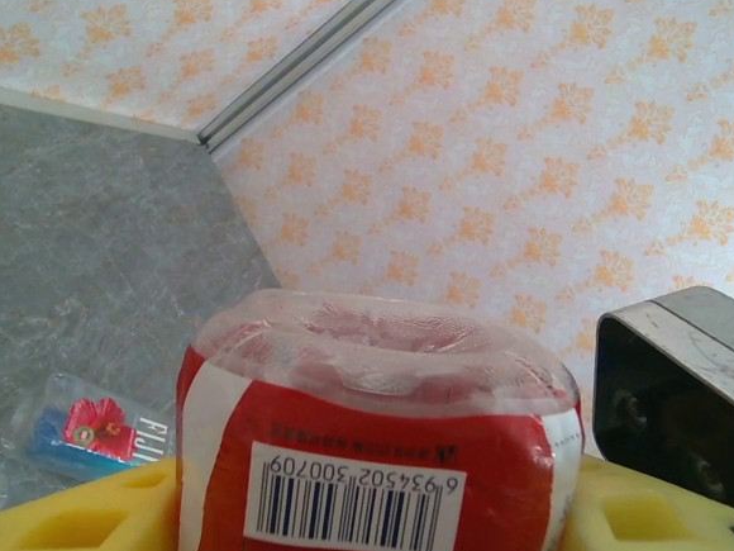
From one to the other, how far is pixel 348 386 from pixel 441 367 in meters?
0.013

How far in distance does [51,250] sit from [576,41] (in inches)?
25.20

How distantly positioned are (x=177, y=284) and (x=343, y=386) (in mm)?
534

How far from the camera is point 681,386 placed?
90 mm

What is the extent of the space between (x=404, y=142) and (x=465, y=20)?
0.175 metres

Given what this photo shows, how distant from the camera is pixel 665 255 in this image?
2.069 feet

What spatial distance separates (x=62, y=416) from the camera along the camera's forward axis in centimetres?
32.1

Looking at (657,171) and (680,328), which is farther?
(657,171)

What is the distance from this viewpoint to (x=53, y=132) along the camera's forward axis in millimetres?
512

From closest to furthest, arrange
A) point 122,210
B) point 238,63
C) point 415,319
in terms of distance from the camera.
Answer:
1. point 415,319
2. point 122,210
3. point 238,63

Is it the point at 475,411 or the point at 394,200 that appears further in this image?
the point at 394,200

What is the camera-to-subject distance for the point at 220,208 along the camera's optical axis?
706 millimetres

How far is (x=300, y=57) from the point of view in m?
0.732

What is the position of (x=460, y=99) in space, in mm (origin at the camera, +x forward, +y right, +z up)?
(688, 127, 241)

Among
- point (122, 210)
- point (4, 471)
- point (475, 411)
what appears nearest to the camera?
point (475, 411)

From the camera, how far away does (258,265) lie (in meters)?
0.714

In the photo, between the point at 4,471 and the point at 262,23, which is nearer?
the point at 4,471

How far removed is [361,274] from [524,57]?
0.371 meters

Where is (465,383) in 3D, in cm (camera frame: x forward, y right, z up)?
(6.4, 1.3, -1.4)

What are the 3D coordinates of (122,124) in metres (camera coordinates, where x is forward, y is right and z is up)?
(0.624, -0.310, 0.191)

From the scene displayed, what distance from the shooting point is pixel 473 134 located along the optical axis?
2.257ft

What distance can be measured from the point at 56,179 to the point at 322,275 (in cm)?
39.7

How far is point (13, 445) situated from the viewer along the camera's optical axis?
0.331 meters
